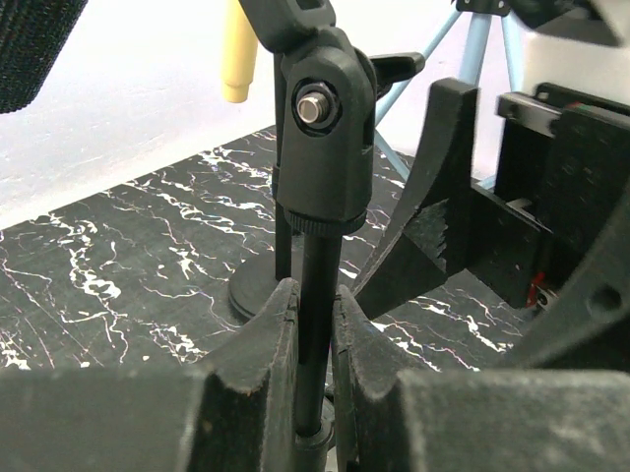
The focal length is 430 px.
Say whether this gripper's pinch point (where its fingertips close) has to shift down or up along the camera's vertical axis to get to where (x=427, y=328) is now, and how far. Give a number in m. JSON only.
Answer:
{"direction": "down", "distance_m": 0.073}

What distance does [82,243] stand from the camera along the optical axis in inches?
19.52

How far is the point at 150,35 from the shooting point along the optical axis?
1.972 ft

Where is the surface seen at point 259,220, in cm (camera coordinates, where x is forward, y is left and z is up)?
(55.8, 7.2, 2.0)

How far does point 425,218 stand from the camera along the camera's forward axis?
0.623 feet

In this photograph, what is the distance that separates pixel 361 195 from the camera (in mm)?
97

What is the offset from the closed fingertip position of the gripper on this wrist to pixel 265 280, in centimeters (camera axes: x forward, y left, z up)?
(29.0, 5.1, -2.7)

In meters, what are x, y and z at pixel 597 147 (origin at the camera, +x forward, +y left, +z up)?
(0.136, -0.092, 0.029)

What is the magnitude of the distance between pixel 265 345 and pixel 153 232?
0.47 meters

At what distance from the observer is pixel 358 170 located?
0.09 m

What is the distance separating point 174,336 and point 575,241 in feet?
1.11

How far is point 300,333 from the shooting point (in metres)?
0.12

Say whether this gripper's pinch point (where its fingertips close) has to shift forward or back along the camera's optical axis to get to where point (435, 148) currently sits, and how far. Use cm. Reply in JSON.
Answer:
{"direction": "forward", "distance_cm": 3.3}

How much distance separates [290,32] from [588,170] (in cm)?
11.5

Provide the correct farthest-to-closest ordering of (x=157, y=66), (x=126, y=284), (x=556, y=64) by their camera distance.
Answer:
1. (x=157, y=66)
2. (x=126, y=284)
3. (x=556, y=64)

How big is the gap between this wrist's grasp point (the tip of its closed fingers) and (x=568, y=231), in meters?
0.10

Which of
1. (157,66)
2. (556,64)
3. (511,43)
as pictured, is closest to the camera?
(556,64)

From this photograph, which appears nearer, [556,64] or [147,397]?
[147,397]

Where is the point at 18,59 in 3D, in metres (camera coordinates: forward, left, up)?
(0.090, 0.063, 0.037)

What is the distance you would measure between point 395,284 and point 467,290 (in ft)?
0.99

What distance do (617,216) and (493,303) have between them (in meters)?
0.36

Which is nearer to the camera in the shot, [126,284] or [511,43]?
[511,43]

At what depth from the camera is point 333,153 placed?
0.09 meters

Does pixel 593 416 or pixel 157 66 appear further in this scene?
pixel 157 66

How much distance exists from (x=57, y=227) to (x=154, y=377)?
57.2cm

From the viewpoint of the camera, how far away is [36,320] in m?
0.40

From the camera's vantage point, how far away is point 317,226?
9.9cm
